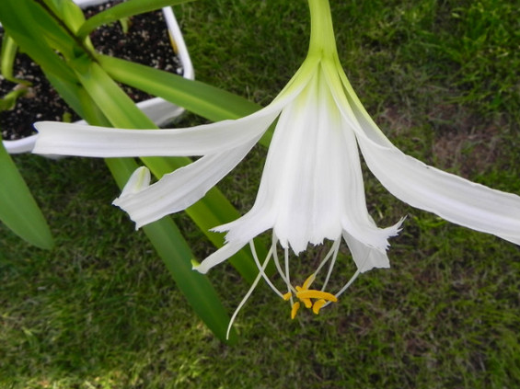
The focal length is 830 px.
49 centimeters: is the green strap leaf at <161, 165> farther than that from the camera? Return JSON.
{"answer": false}
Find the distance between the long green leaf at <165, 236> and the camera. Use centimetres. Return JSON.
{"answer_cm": 35.5}
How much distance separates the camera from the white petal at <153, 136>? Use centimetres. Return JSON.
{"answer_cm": 24.7}
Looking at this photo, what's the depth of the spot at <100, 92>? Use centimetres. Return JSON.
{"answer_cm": 36.1}
